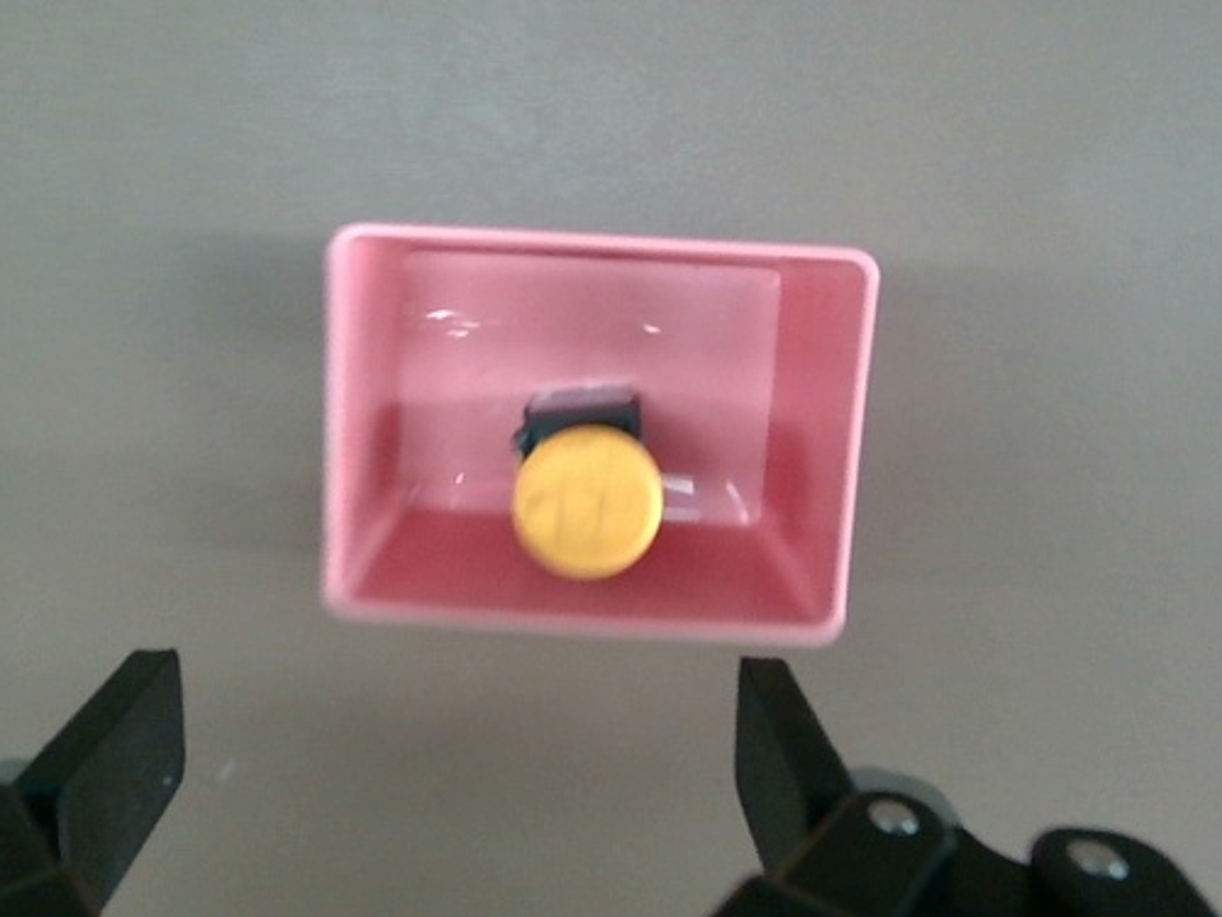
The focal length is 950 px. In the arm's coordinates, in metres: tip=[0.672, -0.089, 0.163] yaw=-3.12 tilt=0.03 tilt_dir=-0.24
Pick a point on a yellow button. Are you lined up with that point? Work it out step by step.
Yellow button: pixel (586, 503)
Spot straight below the gripper: (509, 459)
Offset right in the image ≈ 0.024 m
Offset up in the image ≈ 0.007 m (measured parallel to the ground, though from here the point appears below the landing spot)
Image right, in the arm's axes = (cos(yaw), sin(yaw)) = (cos(-3.12), sin(-3.12)) = (-1.000, -0.022)
Image up, in the arm's axes = (-sin(yaw), cos(yaw)) = (0.022, -1.000)
Move = offset right · image right + offset up · image up = 0.024 · (-1.000, -0.022) + 0.007 · (0.022, -1.000) = (-0.024, -0.008) m
Goal = tip + move = (0.672, -0.089) + (-0.024, -0.008) = (0.648, -0.097) m
Distance to move = √((-0.024)² + (-0.008)²) = 0.025 m
Lined up (within 0.02 m)? 0.025 ≥ 0.02, so no
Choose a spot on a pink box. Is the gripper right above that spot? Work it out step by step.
Pink box: pixel (732, 371)
Spot straight below the gripper: (509, 459)
Offset right in the image ≈ 0.077 m
Offset up in the image ≈ 0.030 m
Image right, in the arm's axes = (cos(yaw), sin(yaw)) = (cos(-3.12), sin(-3.12)) = (-1.000, -0.022)
Image up, in the arm's axes = (-sin(yaw), cos(yaw)) = (0.022, -1.000)
Move = offset right · image right + offset up · image up = 0.077 · (-1.000, -0.022) + 0.030 · (0.022, -1.000) = (-0.076, -0.032) m
Goal = tip + move = (0.672, -0.089) + (-0.076, -0.032) = (0.596, -0.121) m
Distance to move = √((-0.076)² + (-0.032)²) = 0.082 m
Lined up (within 0.02 m)? 0.082 ≥ 0.02, so no
